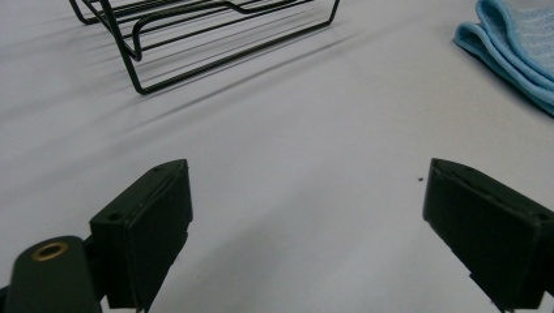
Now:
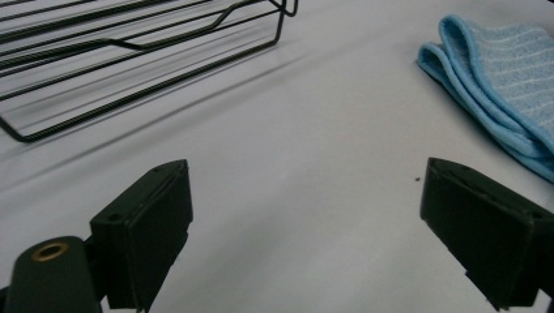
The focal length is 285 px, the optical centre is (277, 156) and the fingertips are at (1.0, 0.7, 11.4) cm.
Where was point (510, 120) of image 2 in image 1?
[548, 81]
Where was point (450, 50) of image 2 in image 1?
[487, 26]
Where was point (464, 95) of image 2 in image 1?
[503, 63]
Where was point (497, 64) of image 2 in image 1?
[530, 38]
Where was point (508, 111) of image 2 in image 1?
[546, 74]
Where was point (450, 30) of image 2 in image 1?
[485, 10]
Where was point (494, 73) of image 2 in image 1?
[529, 45]
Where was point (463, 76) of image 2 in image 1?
[501, 47]
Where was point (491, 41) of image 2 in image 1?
[522, 20]
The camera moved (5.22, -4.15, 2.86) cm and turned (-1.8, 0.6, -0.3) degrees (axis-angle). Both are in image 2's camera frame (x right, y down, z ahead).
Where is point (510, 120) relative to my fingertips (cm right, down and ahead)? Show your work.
Match in image 1: (548, 81)
Lens distortion: small
Without the rotation = (548, 81) rotated by (1.8, -0.6, 0.3) degrees = (545, 74)
Disparity in y = 74 − 120 = -46 px
Pixels from centre = 74 − 156 = -82 px
Depth = (focal length × move down − pixels from centre × move ahead) ÷ disparity = (285 × (-4.15) − (-82) × 2.86) ÷ (-46) = (-1182.75 − (-234.52)) ÷ (-46) = -948.23 ÷ (-46) = 20.6 cm
Right of the camera ≈ 17.1 cm
Down from the camera ≈ -2.6 cm
Offset = (right, down, depth) − fingertips = (17.1, -2.6, 20.6) − (1.0, 0.7, 11.4) = (16.1, -3.3, 9.2) cm
Would the fingertips close on that exact spot? no
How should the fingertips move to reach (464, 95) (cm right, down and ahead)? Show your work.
Match in image 1: (503, 63)
Lens distortion: small
Without the rotation = (503, 63) rotated by (1.8, -0.6, 0.3) degrees = (501, 55)
Disparity in y = 55 − 95 = -40 px
Pixels from centre = 55 − 156 = -101 px
Depth = (focal length × move down − pixels from centre × move ahead) ÷ disparity = (285 × (-4.15) − (-101) × 2.86) ÷ (-40) = (-1182.75 − (-288.86)) ÷ (-40) = -893.89 ÷ (-40) = 22.3 cm
Right of the camera ≈ 14.8 cm
Down from the camera ≈ -4.8 cm
Offset = (right, down, depth) − fingertips = (14.8, -4.8, 22.3) − (1.0, 0.7, 11.4) = (13.8, -5.5, 10.9) cm
Would the fingertips close on that exact spot? no
